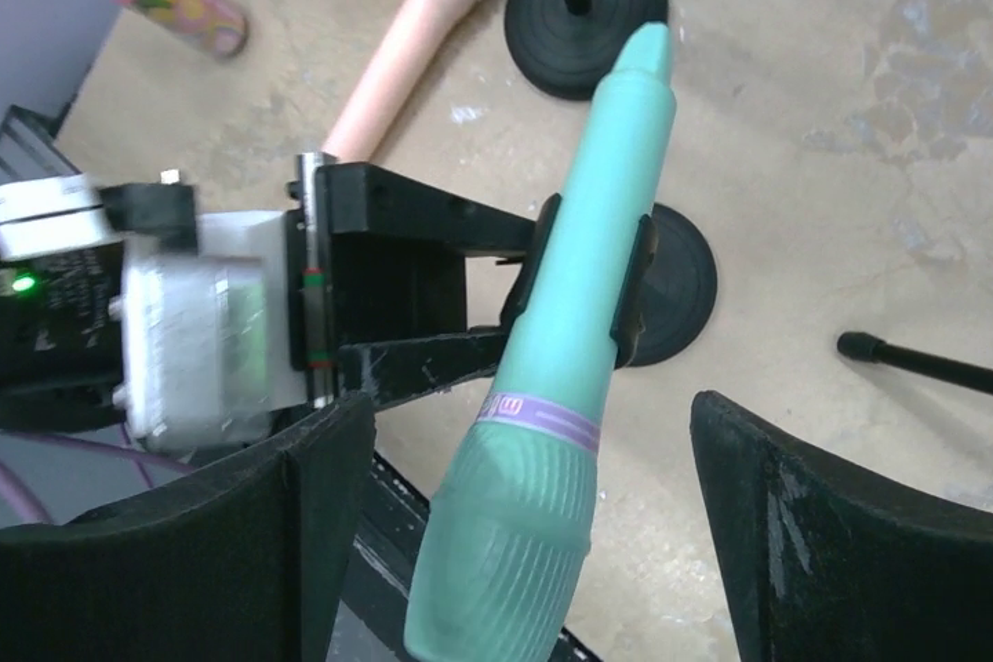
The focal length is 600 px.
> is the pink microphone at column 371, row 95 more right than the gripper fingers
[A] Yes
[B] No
[B]
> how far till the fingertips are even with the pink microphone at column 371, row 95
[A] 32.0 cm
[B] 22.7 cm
[A]
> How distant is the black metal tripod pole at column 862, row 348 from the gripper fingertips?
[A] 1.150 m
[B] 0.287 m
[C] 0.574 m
[B]
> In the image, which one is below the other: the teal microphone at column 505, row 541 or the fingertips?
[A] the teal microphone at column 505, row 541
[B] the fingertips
[A]
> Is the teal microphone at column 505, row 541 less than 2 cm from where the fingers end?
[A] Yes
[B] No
[B]
